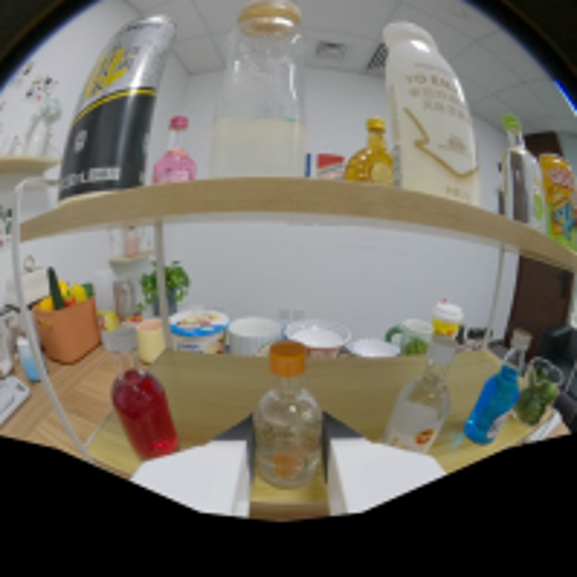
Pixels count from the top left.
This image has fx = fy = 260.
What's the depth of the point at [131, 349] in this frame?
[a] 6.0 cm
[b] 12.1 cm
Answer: [b] 12.1 cm
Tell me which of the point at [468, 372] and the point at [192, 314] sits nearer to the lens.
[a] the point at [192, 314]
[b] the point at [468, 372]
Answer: [b] the point at [468, 372]
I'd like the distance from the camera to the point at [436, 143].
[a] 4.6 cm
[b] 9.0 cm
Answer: [b] 9.0 cm
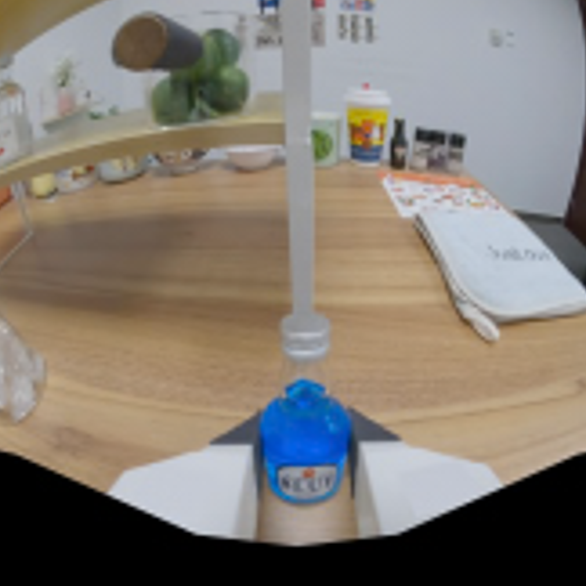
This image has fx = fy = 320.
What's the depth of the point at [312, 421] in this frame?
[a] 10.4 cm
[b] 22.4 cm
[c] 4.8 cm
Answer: [a] 10.4 cm
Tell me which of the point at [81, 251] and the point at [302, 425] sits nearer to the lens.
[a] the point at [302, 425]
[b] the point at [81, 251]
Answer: [a] the point at [302, 425]
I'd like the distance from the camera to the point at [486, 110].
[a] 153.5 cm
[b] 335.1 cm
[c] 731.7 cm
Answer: [a] 153.5 cm
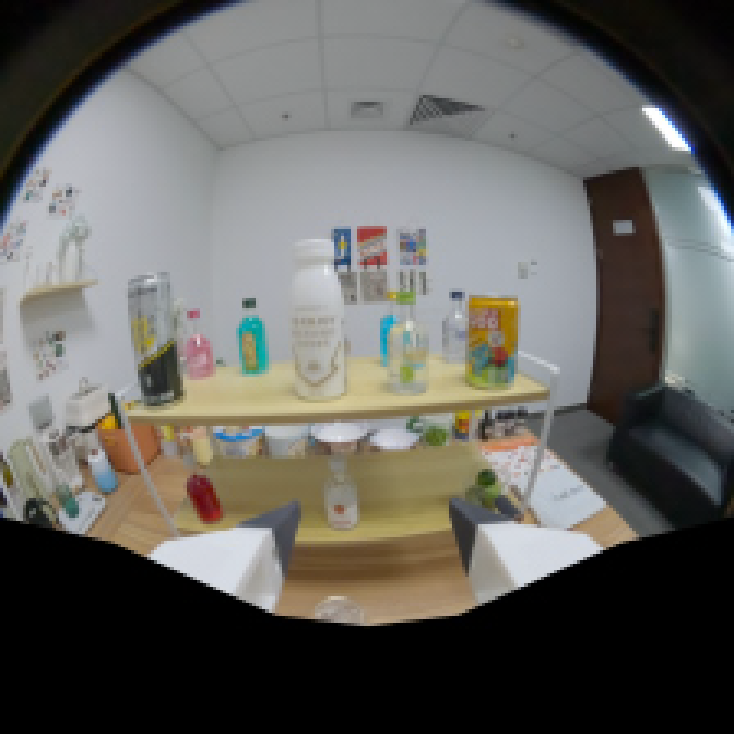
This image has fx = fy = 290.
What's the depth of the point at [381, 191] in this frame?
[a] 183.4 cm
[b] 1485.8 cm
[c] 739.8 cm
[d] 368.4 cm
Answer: [a] 183.4 cm
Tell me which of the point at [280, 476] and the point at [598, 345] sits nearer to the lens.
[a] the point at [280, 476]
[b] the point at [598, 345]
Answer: [a] the point at [280, 476]
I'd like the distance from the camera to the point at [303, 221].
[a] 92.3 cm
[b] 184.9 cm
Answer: [b] 184.9 cm
